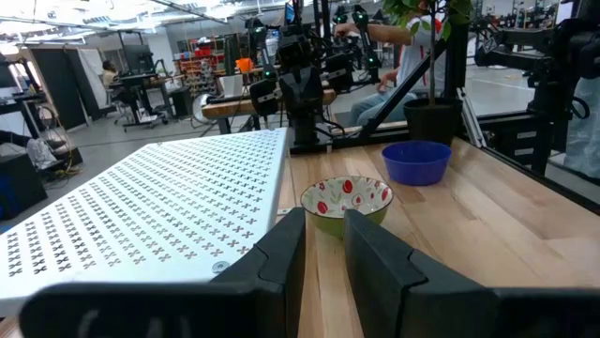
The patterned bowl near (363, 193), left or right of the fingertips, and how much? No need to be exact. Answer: 7 centimeters right.
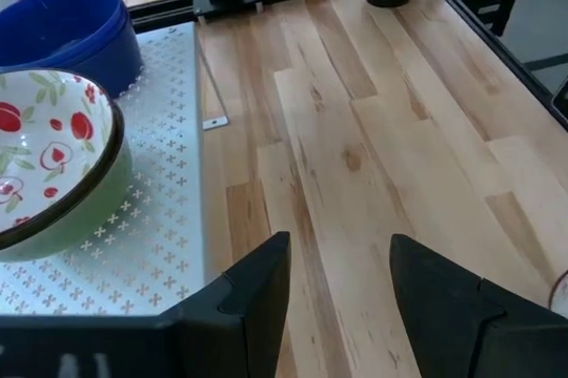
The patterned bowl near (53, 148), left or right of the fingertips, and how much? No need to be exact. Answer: 19 centimeters left.
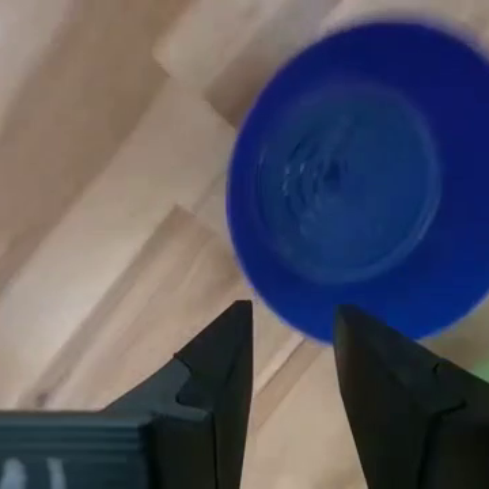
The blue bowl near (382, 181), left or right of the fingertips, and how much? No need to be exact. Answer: 5 centimeters right.
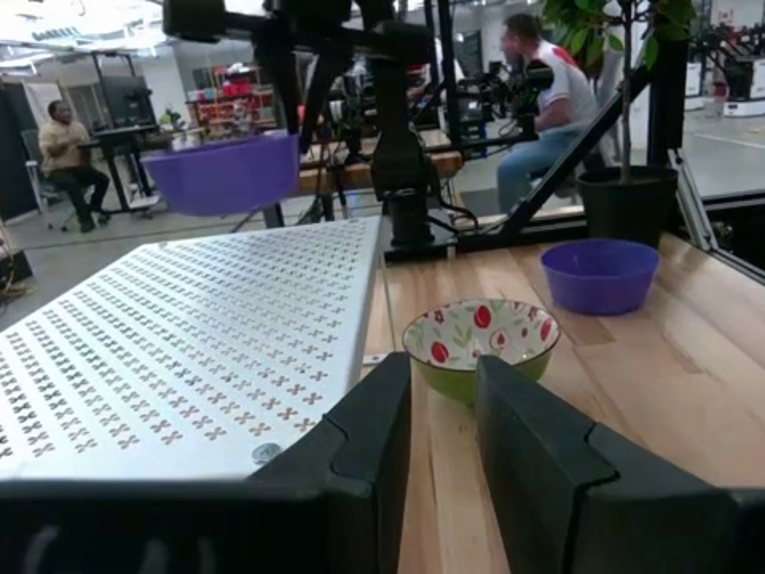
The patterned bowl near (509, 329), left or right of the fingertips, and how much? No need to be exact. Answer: 7 centimeters right.
